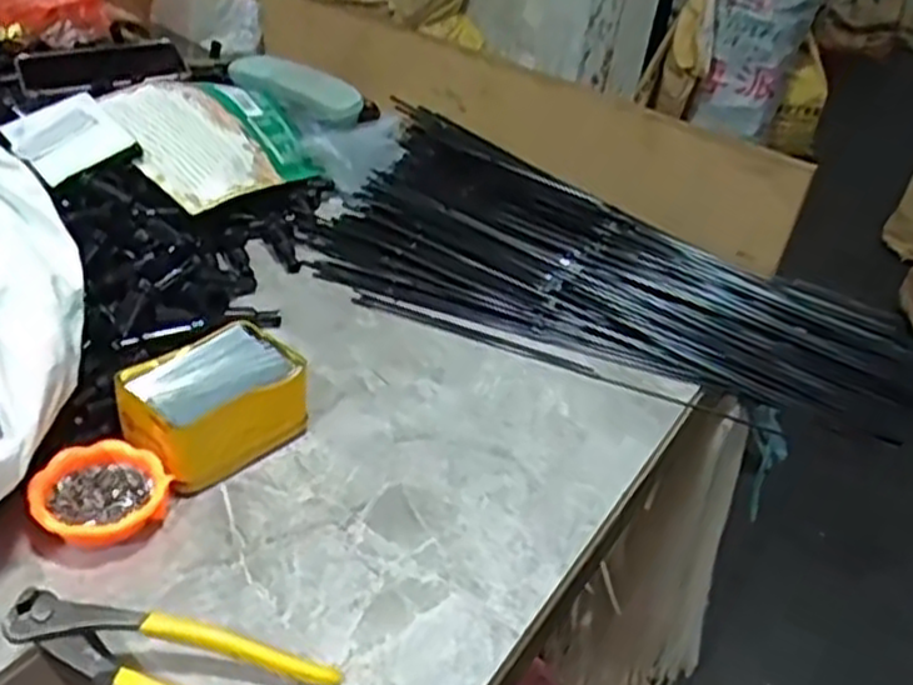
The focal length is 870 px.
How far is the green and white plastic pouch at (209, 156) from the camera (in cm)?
86.2
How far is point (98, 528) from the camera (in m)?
0.518
